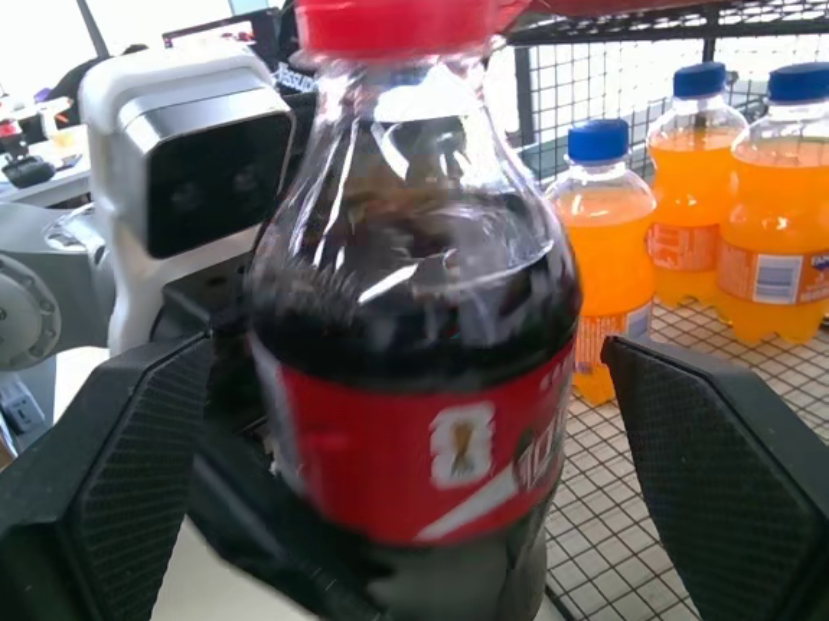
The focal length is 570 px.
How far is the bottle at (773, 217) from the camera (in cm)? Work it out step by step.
Real span ≈ 14.9 cm
Edges: (773, 72), (773, 332)
Span in the image = 332 - 72 = 260 px
Depth = focal length * real span / span in the image = 570 * 14.9 / 260 = 32.7 cm
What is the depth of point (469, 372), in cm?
8.8
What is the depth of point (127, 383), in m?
0.07
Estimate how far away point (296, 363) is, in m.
0.10
